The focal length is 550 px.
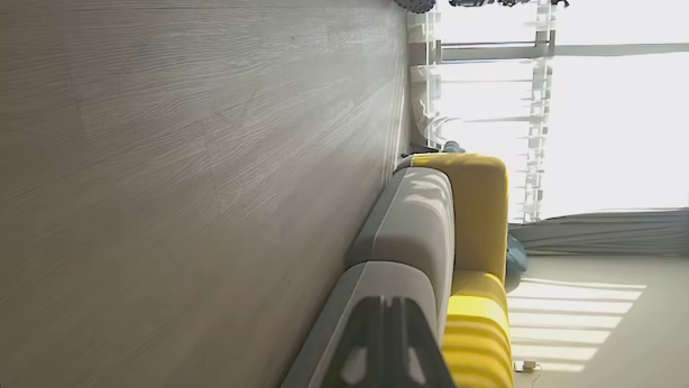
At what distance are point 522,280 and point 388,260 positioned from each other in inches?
74.77

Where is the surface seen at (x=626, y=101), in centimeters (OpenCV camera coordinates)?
(189.3, -63.0, 357.9)

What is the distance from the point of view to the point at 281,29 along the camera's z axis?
1434 mm

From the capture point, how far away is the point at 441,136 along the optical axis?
388.9 centimetres

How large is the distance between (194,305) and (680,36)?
142.62 inches

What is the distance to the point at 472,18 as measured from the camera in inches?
143.31

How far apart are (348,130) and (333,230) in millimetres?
420

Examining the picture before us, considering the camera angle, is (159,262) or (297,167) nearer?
(159,262)

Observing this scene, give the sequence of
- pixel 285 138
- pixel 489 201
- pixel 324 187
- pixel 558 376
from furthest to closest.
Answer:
pixel 489 201 > pixel 558 376 > pixel 324 187 > pixel 285 138

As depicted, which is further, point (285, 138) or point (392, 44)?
point (392, 44)

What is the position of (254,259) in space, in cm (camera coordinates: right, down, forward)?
(-20.3, 15.0, 125.9)

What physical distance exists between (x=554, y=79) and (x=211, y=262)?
3.195 meters

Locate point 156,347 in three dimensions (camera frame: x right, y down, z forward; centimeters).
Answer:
(-29.5, 24.2, 87.5)

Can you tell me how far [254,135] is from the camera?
125.6cm

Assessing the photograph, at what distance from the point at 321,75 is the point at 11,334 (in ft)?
4.254

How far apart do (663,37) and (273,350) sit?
3345mm

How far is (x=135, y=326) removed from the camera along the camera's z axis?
2.708 ft

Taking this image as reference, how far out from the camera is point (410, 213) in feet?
7.371

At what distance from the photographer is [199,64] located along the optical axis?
1033 millimetres

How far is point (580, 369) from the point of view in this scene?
2.589m

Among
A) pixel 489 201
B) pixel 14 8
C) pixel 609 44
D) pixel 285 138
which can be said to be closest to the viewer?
pixel 14 8

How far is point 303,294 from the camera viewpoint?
5.237ft

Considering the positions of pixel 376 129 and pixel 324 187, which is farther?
pixel 376 129
